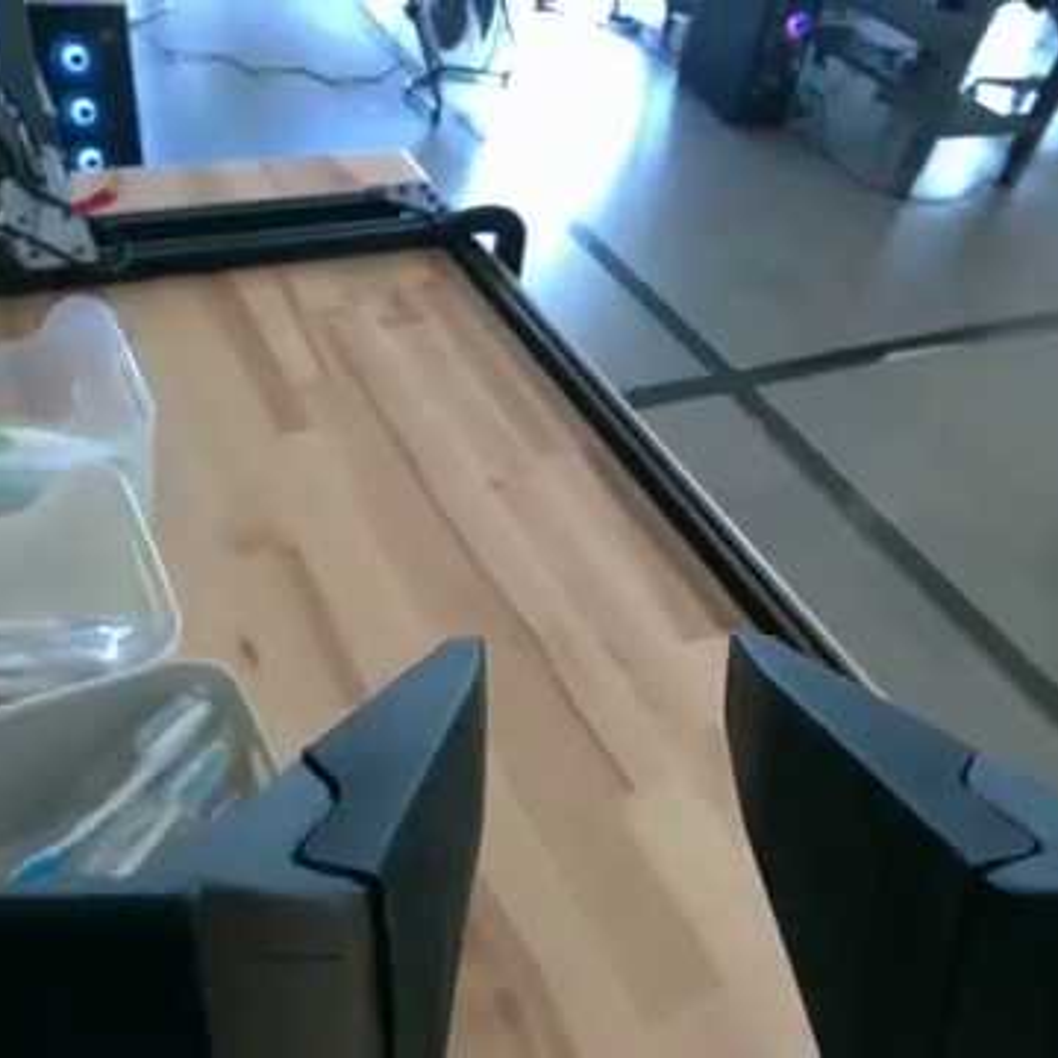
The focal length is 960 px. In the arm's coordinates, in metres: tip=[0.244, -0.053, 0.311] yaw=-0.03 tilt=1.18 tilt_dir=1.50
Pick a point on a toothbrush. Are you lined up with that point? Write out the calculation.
Toothbrush: pixel (166, 736)
Spot straight below the gripper: below the picture
Gap right in the picture ≈ -0.133 m
Gap up in the picture ≈ 0.150 m
Picture right, in the arm's axes = (cos(yaw), sin(yaw)) = (cos(-0.03), sin(-0.03)) = (1.000, -0.030)
Picture up, in the arm's axes = (-sin(yaw), cos(yaw)) = (0.030, 1.000)
Move = gap right * picture right + gap up * picture up = -0.133 * (1.000, -0.030) + 0.150 * (0.030, 1.000) = (-0.129, 0.154) m
New position = tip + move = (0.244, -0.053) + (-0.129, 0.154) = (0.115, 0.101) m
Length of the move = sqrt((-0.129)^2 + 0.154^2) = 0.201 m
Lined up (within 0.02 m)? 0.201 >= 0.02, so no
